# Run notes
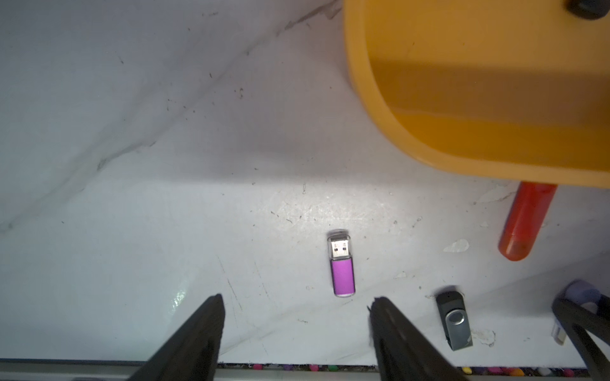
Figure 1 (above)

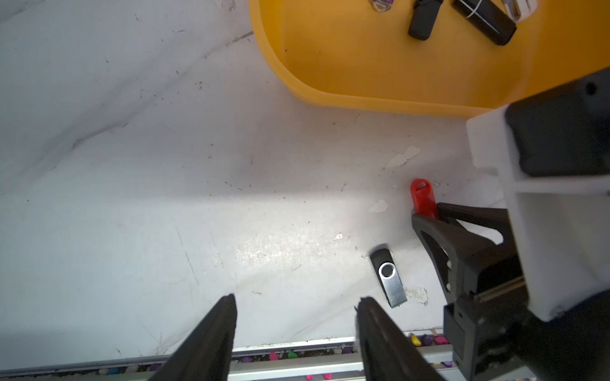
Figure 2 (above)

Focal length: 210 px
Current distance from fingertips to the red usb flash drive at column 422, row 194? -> 15.3cm
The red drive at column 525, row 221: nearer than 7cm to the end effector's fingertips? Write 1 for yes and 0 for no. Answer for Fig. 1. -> 0
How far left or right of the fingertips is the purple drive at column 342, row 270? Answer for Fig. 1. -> 3.2cm to the right
